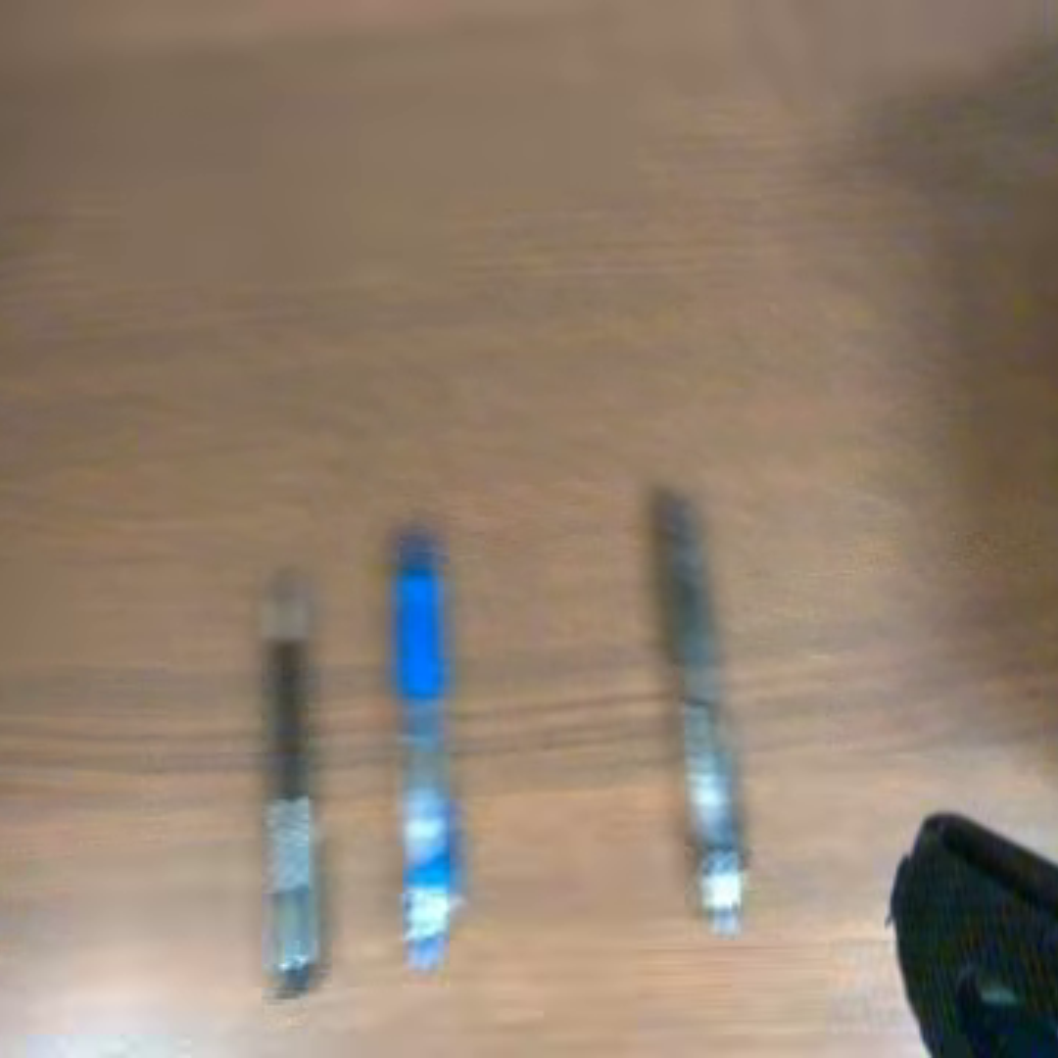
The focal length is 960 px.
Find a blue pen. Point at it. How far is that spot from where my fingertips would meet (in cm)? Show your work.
Where the fingertips would meet: pixel (443, 869), depth ~ 9.5 cm
Blue pen: pixel (421, 601), depth ~ 32.7 cm
Forward = object depth - fingertip depth = 32.7 - 9.5 = 23.2 cm
Right of the fingertips ~ -1.0 cm
Down from the fingertips ~ -1.0 cm
Straight-line distance = sqrt(forward**2 + right**2 + down**2) = sqrt(23.2**2 + (-1.0)**2 + (-1.0)**2) = 23.2 cm
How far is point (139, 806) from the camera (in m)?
0.332
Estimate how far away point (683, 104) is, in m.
0.338
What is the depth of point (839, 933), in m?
0.309
